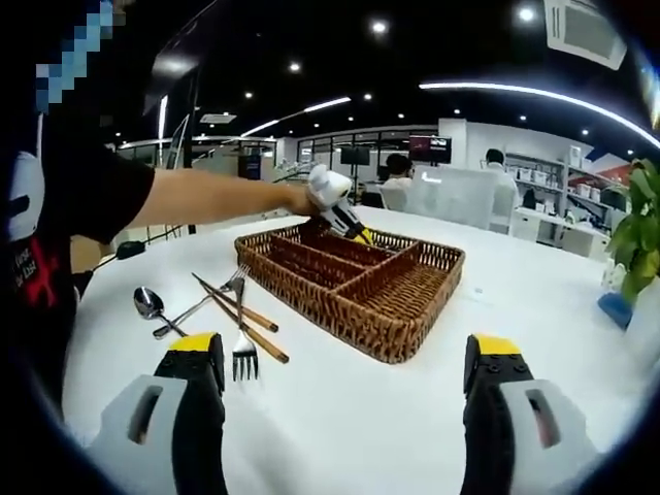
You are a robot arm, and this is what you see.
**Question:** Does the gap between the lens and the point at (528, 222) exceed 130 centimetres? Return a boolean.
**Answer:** True

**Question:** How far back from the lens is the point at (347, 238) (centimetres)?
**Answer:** Roughly 42.5 centimetres from the viewpoint.

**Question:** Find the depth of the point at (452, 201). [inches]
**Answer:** It's roughly 37.1 inches from the lens.

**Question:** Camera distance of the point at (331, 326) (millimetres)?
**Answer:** The point at (331, 326) sits about 227 millimetres away.

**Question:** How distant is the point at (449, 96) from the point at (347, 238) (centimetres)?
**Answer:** Best guess: 455.8 centimetres.

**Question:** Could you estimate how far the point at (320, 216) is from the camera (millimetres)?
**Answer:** I'd estimate 456 millimetres.

